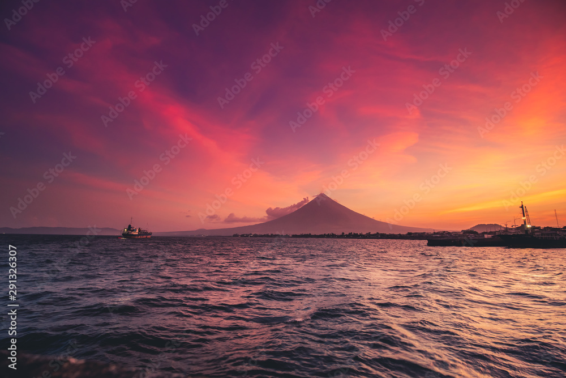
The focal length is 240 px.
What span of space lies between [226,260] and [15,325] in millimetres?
27489

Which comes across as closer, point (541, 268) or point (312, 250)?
point (541, 268)

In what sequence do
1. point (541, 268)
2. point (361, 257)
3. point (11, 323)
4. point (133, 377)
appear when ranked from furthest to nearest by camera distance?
point (361, 257)
point (541, 268)
point (11, 323)
point (133, 377)

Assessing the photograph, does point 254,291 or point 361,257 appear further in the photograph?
point 361,257

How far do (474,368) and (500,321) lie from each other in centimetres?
512

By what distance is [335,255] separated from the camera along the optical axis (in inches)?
1859

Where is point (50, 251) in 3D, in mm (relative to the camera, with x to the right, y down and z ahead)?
(-46098, 12353, 47625)

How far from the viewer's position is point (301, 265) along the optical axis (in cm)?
2970

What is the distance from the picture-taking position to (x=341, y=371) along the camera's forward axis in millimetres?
6051

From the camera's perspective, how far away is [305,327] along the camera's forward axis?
29.8ft

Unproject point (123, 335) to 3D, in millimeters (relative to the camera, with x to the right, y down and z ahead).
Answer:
(-5464, 4990, 8203)

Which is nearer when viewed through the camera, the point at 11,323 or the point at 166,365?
the point at 166,365

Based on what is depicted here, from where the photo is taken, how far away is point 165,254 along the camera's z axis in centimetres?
4541

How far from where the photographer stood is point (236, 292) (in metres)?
14.8

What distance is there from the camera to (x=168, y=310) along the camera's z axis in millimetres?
10977

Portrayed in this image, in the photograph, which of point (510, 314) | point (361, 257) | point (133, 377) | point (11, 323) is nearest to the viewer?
point (133, 377)

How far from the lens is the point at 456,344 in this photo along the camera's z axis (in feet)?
24.7

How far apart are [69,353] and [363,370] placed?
26.9 feet

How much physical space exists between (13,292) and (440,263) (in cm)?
4229

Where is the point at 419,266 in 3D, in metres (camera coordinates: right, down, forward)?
(16.69, 9.44, 29.44)

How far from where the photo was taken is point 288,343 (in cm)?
766

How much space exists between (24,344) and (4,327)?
2.17 meters

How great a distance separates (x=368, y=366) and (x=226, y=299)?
28.9 feet
